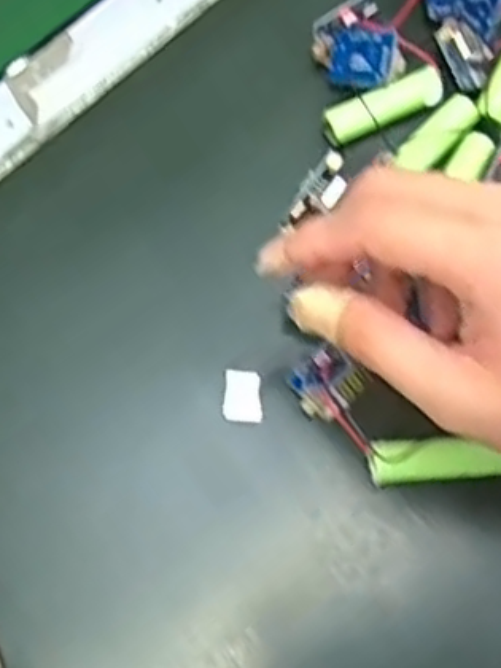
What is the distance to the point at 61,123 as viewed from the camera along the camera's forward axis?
397mm

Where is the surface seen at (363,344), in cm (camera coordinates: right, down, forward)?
(3.5, 0.3, 28.6)

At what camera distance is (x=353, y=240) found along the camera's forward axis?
272 millimetres

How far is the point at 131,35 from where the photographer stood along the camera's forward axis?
41.4 centimetres

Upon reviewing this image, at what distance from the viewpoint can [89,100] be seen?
0.40 metres

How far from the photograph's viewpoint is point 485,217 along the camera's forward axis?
26.2cm

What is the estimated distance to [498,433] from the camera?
0.28m

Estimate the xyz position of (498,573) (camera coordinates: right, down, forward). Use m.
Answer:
(0.098, 0.094, 0.369)

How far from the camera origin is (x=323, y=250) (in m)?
0.28

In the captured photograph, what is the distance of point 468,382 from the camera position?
27.2 cm

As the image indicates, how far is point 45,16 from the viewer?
447 mm

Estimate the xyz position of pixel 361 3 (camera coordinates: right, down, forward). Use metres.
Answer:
(0.047, -0.139, 0.391)
